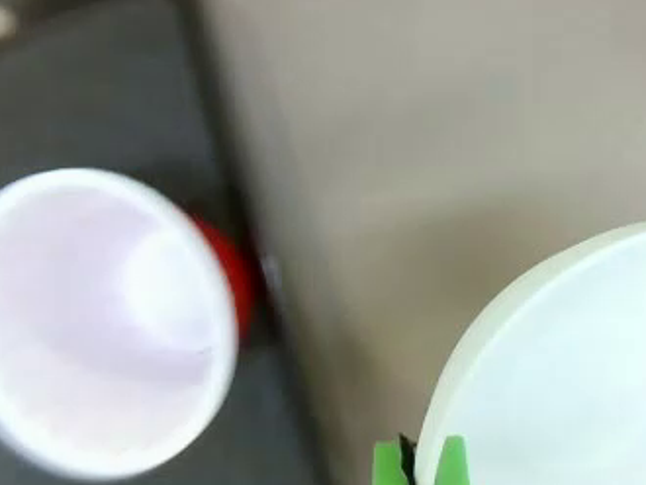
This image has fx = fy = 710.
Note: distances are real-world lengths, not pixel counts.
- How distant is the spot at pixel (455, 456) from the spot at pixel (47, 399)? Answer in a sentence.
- My estimate is 0.172 metres.
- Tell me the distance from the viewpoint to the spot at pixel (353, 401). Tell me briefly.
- Close to 0.319 metres.
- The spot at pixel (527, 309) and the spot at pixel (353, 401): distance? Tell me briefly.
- Estimated: 0.199 metres.
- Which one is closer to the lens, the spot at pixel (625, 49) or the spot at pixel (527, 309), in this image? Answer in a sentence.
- The spot at pixel (527, 309) is the nearer one.
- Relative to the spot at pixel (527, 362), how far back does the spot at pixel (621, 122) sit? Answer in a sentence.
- It's 0.145 metres deeper.
